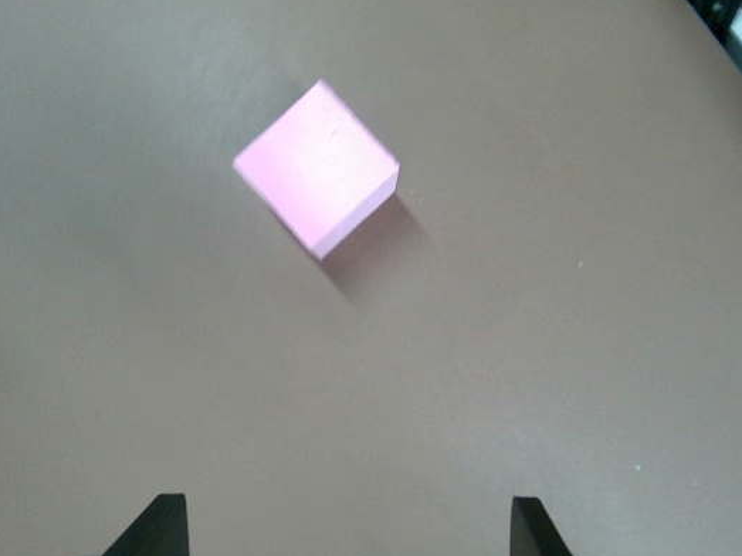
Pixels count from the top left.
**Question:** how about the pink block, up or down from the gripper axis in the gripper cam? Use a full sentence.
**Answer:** In the gripper's camera frame, the direction toward the pink block is up.

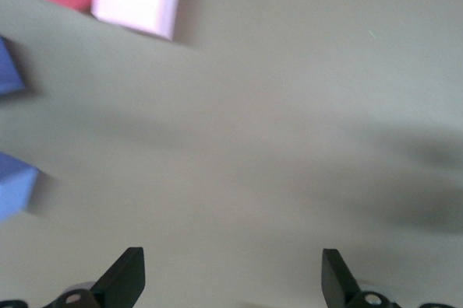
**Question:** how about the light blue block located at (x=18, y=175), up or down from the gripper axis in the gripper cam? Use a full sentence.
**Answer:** In the gripper's camera frame, the direction toward the light blue block located at (x=18, y=175) is up.

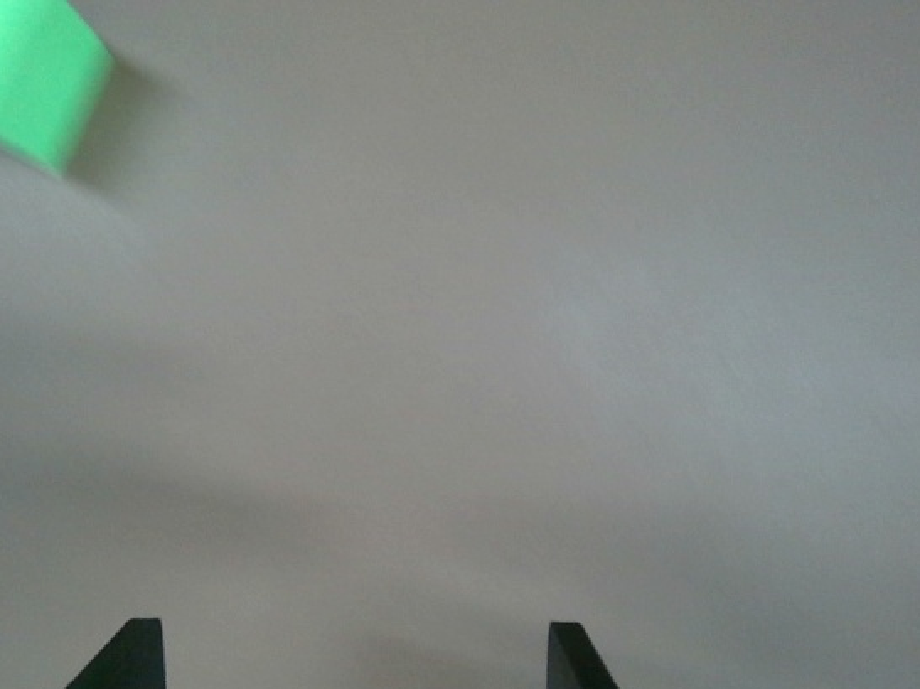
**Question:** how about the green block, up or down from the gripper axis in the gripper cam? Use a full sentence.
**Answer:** In the gripper's camera frame, the direction toward the green block is up.

